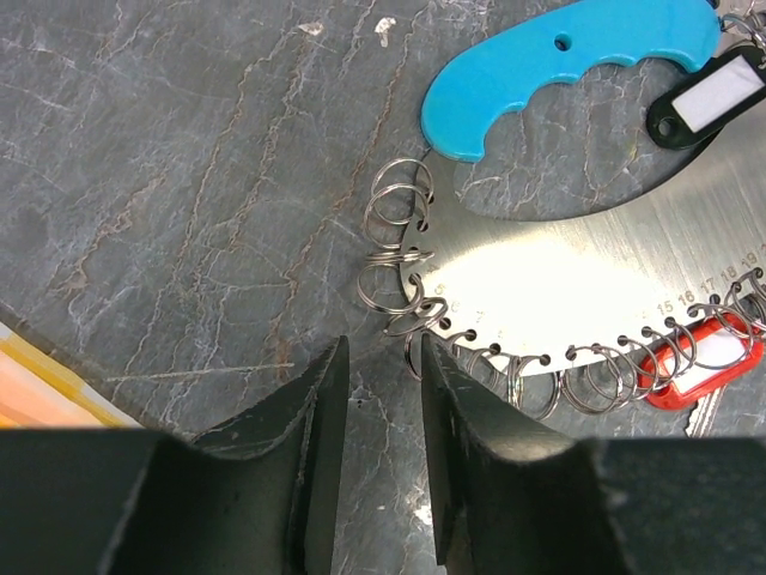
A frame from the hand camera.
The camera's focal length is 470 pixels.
Rotate this image 180 degrees: would the red-tagged key at (719, 347) then appear higher than the black tag at (668, 128)?
[A] yes
[B] no
Answer: [A] yes
Would the red-tagged key at (719, 347) survive a crop that discards everything to the right of the gripper?
[A] yes
[B] no
Answer: [B] no
Suppose the photo fades out column by column, beginning on the right. Is the black-tagged key at (716, 95) gone before the middle of the picture?
[A] yes
[B] no
Answer: [A] yes
In a 180-degree rotated copy of this photo, is the gripper to the left of the black-tagged key at (716, 95)?
[A] yes
[B] no
Answer: [B] no
